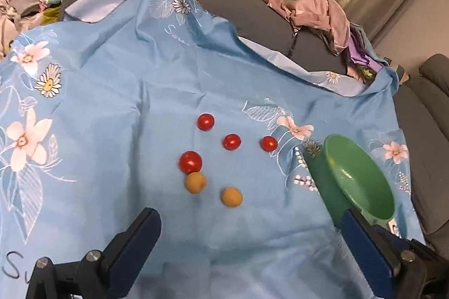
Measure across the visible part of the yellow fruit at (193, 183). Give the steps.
Actual span: about 2.7 cm
Edges: (187, 190), (203, 174)
Apparent span = sqrt((203 - 187)^2 + (190 - 174)^2) = 23 px
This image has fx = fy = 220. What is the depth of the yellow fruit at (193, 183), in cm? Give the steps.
Distance from the camera = focal length * actual span / apparent span = 220 * 2.7 / 23 = 25.8 cm
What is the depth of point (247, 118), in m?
0.407
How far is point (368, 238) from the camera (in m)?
0.079
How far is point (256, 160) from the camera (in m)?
0.359
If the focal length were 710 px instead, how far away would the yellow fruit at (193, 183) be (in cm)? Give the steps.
Distance from the camera = focal length * actual span / apparent span = 710 * 2.7 / 23 = 83.3 cm
